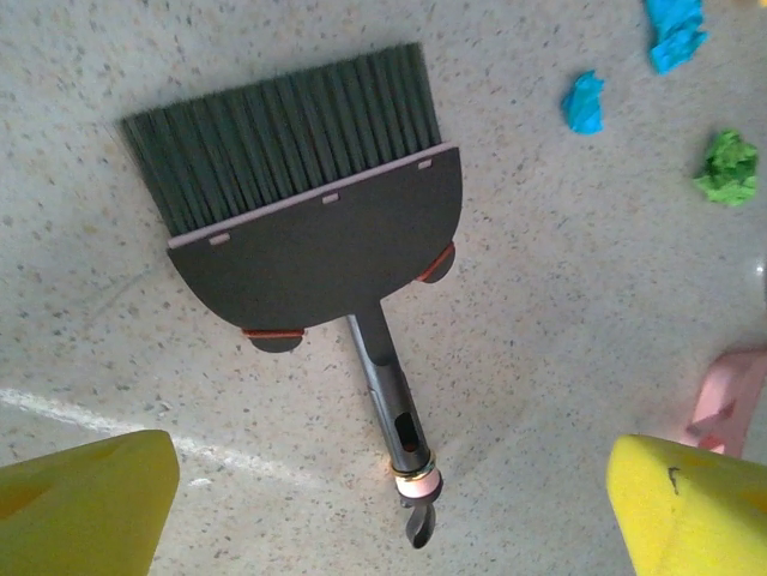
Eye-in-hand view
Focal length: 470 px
Fingertips: closer than 70 mm to the black hand brush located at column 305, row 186? Answer yes or no. no
State whether the pink dustpan appears left or right of the gripper. Relative to the end effector, the pink dustpan falls on the right.
Is the green scrap less than 200 mm away from the gripper tips or not? Answer yes or no. no
